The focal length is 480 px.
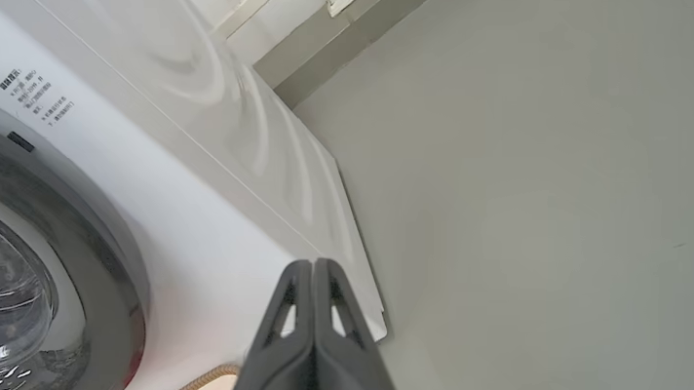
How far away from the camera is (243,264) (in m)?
0.50

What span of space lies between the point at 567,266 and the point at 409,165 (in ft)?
1.10

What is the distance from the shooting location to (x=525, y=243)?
23.29 inches

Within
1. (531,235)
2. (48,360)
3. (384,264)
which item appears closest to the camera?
(48,360)

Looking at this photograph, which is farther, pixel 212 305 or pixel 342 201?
pixel 342 201

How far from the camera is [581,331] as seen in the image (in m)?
0.49

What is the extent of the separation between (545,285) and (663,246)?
0.12m

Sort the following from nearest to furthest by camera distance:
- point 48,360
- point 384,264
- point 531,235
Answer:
point 48,360 < point 531,235 < point 384,264

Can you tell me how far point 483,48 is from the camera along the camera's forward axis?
2.944 ft

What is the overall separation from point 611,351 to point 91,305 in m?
0.49

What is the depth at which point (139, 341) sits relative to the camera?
1.588 ft

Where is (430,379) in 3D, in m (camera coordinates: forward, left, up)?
(0.558, -0.096, -0.213)

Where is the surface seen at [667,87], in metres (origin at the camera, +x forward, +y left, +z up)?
(0.604, -0.385, 0.130)

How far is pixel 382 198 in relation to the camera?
0.82 metres

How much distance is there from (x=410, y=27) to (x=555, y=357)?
85.1 cm

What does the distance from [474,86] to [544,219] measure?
331 mm

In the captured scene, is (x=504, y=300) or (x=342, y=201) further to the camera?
(x=342, y=201)

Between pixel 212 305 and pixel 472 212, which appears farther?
pixel 472 212

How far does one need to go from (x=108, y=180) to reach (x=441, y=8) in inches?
35.89

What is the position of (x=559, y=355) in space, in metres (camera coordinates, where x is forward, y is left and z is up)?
(0.489, -0.210, -0.159)

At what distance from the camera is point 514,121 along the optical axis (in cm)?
73.4

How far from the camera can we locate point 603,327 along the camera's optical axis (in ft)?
1.57

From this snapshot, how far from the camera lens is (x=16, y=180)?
342 millimetres
